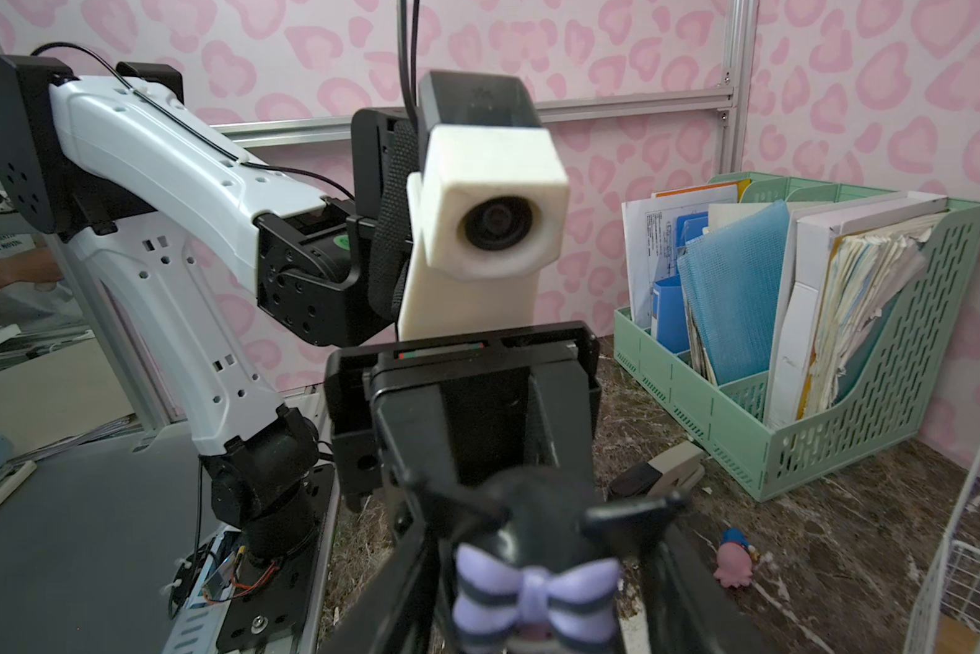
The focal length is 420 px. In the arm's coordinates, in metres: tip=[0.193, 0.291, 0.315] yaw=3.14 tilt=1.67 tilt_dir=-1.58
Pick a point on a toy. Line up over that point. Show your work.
Toy: at (538, 570)
Spot straight below the gripper: (540, 537)
Offset right in the picture ≈ 0.000 m
Offset up in the picture ≈ -0.016 m
Picture right, in the arm's axes = (cos(yaw), sin(yaw)) = (cos(3.14), sin(3.14)) = (-1.000, 0.002)
Picture up, in the arm's axes = (-sin(yaw), cos(yaw)) = (-0.002, -1.000)
Move = offset right * picture right + offset up * picture up = 0.000 * (-1.000, 0.002) + (-0.016) * (-0.002, -1.000) = (0.000, 0.016) m
Goal = tip + move = (0.193, 0.291) + (0.000, 0.016) = (0.193, 0.307) m
Length of the move = sqrt(0.000^2 + 0.016^2) = 0.016 m
Lined up before moving (within 0.02 m)? 0.016 < 0.02, so yes
